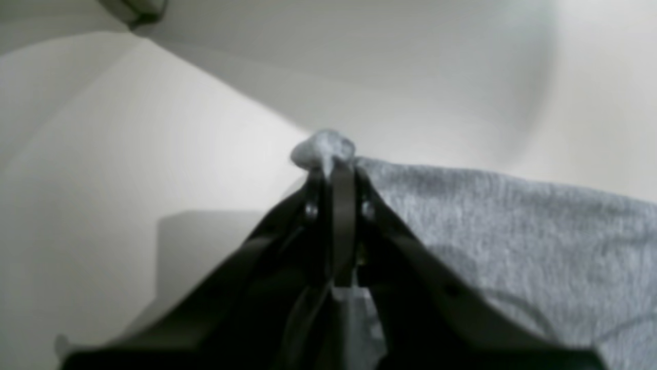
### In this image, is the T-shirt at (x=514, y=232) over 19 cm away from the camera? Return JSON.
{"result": false}

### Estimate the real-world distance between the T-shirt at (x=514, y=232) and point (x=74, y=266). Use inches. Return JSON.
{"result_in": 7.7}

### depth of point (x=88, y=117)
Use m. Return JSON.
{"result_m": 0.134}

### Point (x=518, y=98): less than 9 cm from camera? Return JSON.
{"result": false}

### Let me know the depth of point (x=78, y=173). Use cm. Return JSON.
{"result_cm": 13.2}

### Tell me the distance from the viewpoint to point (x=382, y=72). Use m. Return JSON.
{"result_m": 0.125}

